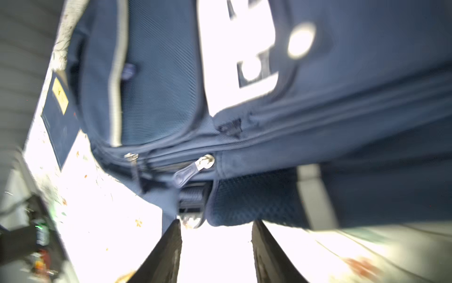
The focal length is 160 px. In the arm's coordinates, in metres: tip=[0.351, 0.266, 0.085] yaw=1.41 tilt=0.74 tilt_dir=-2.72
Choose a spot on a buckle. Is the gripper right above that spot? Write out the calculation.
Buckle: at (193, 196)
Going straight down, the gripper lands at: (250, 199)
Error right in the picture ~ -0.035 m
Error up in the picture ~ 0.010 m
Picture right, in the arm's axes = (cos(yaw), sin(yaw)) = (cos(1.41), sin(1.41)) = (0.160, 0.987)
Picture up, in the arm's axes = (-sin(yaw), cos(yaw)) = (-0.987, 0.160)
Move = error right * picture right + error up * picture up = -0.035 * (0.160, 0.987) + 0.010 * (-0.987, 0.160) = (-0.015, -0.033) m
Goal = tip + move = (0.351, 0.266) + (-0.015, -0.033) = (0.336, 0.233) m
Length of the move = sqrt((-0.015)**2 + (-0.033)**2) = 0.036 m
Lined up (within 0.02 m)? 0.036 >= 0.02, so no
